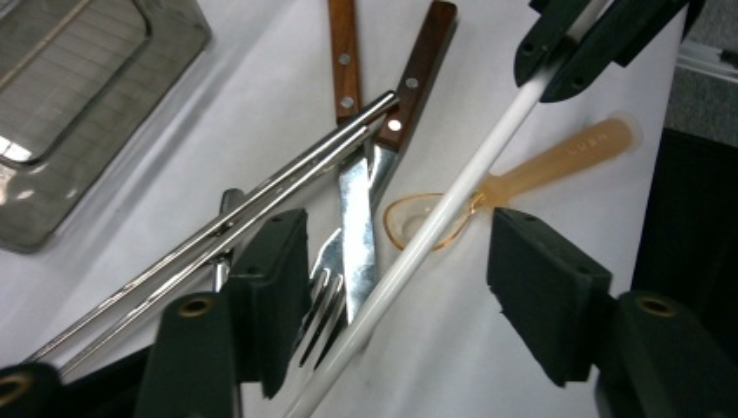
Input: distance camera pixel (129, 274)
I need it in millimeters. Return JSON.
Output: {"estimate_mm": 170}
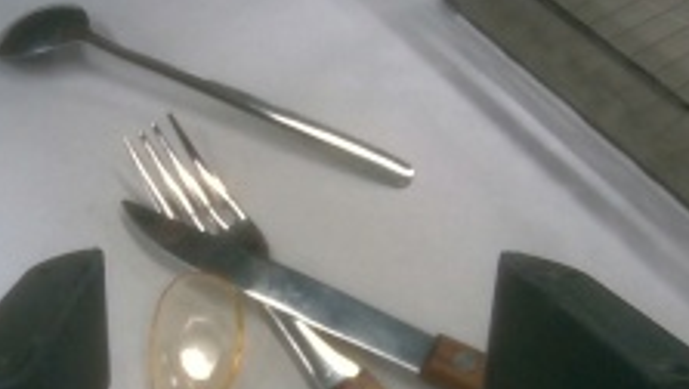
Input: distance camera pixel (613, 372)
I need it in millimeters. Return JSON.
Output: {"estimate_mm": 78}
